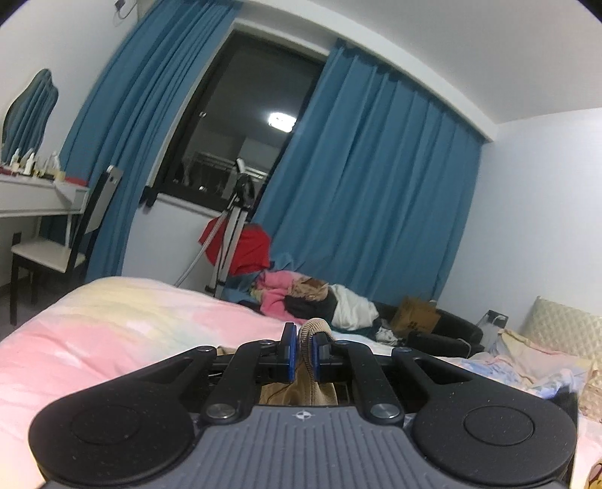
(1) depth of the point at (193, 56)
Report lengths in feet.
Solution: 4.6
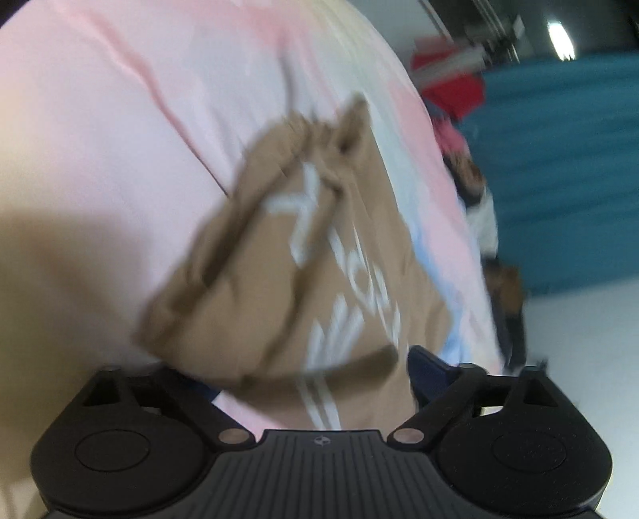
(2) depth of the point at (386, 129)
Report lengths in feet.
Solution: 1.2
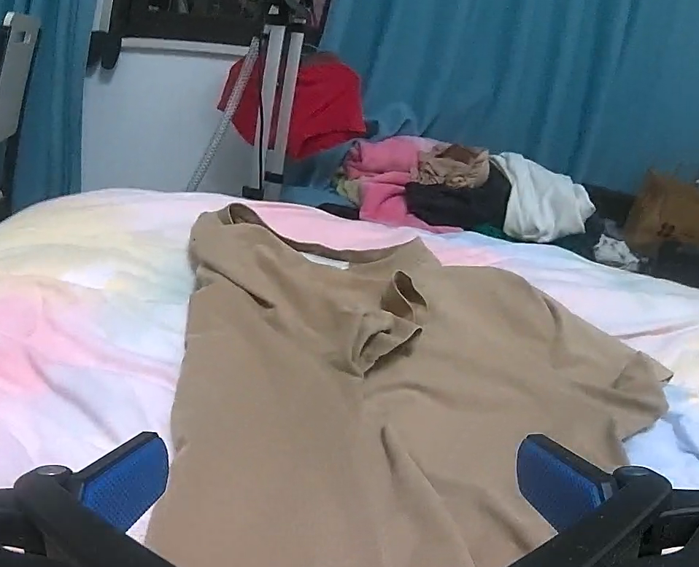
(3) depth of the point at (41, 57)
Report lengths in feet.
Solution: 4.7
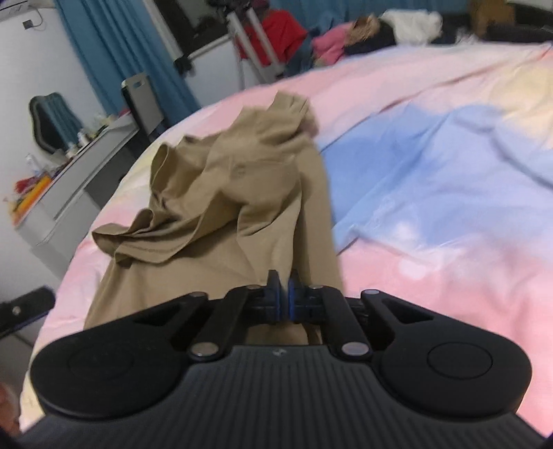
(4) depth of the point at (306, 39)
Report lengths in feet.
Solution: 3.6
